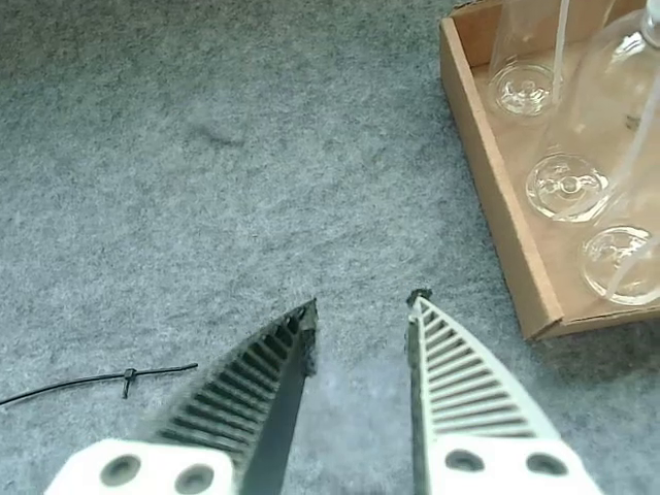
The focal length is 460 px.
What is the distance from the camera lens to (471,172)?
0.763 ft

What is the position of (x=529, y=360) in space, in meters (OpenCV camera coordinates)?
(0.086, 0.049, 0.202)

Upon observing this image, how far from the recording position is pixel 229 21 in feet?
0.984

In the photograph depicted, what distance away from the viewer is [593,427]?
0.189 m

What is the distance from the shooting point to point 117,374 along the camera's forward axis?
23.0 cm

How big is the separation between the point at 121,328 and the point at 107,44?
0.195 meters

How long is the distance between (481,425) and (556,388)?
133mm

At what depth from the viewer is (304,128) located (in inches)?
10.32

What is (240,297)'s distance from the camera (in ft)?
0.767

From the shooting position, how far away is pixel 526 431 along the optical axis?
0.082 m

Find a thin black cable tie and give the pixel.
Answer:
[125, 375]

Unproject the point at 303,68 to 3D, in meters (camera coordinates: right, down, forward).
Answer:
(-0.016, -0.106, 0.277)

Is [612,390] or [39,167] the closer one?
[612,390]

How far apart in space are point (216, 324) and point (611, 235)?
19.0 cm

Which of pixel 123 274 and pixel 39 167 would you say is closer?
pixel 123 274

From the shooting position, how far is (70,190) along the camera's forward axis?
0.906 ft

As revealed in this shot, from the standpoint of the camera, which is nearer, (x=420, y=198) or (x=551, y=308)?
(x=551, y=308)

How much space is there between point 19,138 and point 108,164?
73 millimetres
